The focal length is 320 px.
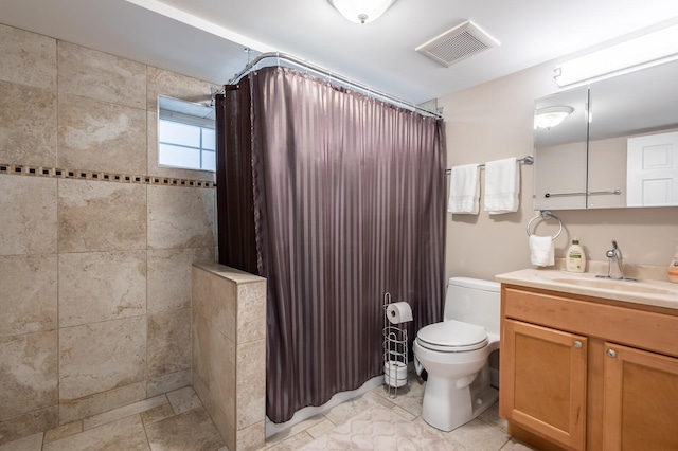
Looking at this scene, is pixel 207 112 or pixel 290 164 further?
pixel 207 112

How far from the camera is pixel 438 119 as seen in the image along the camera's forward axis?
256 cm

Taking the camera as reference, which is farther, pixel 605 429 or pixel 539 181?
pixel 539 181

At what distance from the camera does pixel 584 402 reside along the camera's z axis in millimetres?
1391

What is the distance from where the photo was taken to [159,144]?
2066mm

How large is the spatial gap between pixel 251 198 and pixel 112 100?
41.8 inches

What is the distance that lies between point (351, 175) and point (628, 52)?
5.29 ft

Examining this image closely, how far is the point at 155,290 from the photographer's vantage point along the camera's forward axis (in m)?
2.05

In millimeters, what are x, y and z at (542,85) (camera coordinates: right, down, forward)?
(1308, -901, 2037)

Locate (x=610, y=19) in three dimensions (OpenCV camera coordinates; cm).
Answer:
(136, -103, 159)

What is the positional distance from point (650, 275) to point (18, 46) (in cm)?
349

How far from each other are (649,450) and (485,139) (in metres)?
1.87

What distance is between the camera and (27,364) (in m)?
1.68

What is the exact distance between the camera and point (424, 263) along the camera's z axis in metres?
2.45

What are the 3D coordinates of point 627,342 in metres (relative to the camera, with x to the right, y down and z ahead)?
(1.17, 0.47, 1.29)

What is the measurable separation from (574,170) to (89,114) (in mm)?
2849

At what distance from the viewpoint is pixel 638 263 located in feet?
5.60

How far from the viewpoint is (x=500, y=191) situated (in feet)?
7.18

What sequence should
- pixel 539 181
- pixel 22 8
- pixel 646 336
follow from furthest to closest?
1. pixel 539 181
2. pixel 22 8
3. pixel 646 336

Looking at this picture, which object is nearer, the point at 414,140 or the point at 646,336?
the point at 646,336

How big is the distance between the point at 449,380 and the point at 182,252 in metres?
1.85

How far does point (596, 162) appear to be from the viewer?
5.93ft

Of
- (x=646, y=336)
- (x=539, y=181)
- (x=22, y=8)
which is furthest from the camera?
(x=539, y=181)
